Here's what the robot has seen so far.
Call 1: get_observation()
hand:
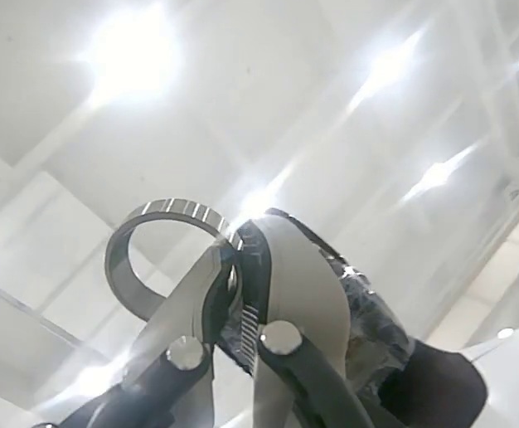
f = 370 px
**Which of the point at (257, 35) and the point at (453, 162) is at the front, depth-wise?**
The point at (257, 35).

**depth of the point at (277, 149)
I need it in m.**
3.17 metres.

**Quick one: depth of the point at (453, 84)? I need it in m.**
3.71 metres.

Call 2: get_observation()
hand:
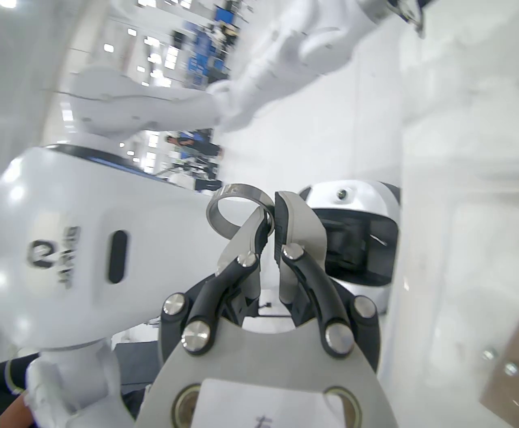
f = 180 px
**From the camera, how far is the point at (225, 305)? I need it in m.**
0.07 metres.

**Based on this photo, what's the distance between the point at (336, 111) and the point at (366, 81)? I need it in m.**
0.25 metres.

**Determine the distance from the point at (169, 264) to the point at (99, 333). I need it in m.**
0.12 metres.

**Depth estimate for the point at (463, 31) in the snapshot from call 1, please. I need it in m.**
3.60 metres.

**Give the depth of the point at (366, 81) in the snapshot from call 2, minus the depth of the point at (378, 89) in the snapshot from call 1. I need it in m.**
-2.23 metres.

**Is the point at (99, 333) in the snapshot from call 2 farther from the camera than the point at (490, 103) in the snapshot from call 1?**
No.

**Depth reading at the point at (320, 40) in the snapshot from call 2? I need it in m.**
0.23 metres.

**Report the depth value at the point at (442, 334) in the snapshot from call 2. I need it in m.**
0.23 metres.

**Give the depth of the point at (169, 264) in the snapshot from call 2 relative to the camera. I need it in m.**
0.29 metres.

